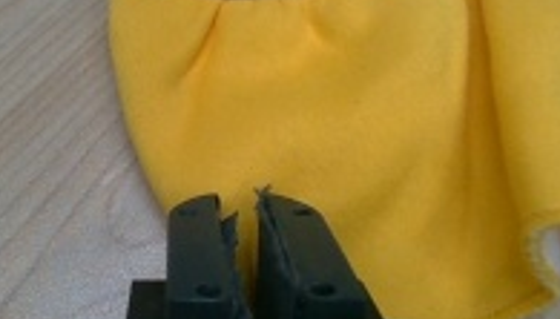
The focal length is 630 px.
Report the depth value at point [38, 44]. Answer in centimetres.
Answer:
13.1 centimetres
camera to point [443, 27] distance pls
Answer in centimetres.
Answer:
13.5 centimetres
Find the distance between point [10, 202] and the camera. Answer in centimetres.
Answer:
11.5 centimetres
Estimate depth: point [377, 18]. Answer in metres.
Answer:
0.123 metres
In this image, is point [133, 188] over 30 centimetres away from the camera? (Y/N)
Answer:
N
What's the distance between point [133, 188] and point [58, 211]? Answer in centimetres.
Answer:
1.5 centimetres
